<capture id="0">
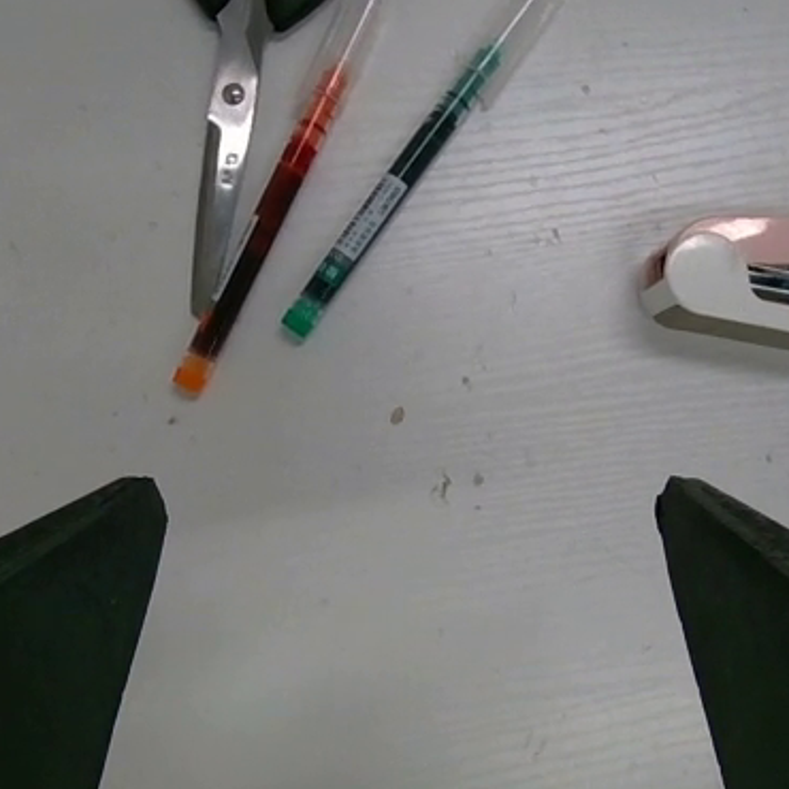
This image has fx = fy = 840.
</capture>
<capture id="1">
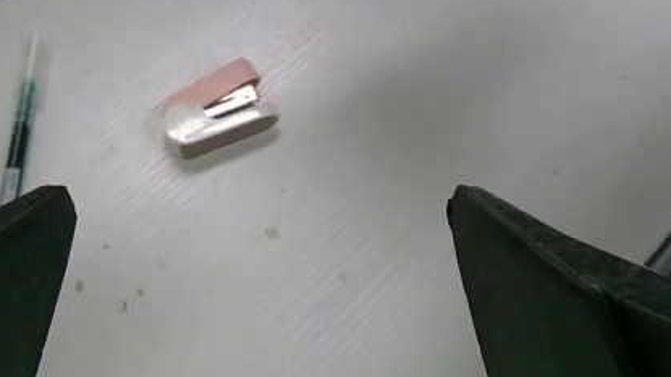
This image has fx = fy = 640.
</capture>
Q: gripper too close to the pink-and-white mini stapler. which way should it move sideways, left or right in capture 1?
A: right
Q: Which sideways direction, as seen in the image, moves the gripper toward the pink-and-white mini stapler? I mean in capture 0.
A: right
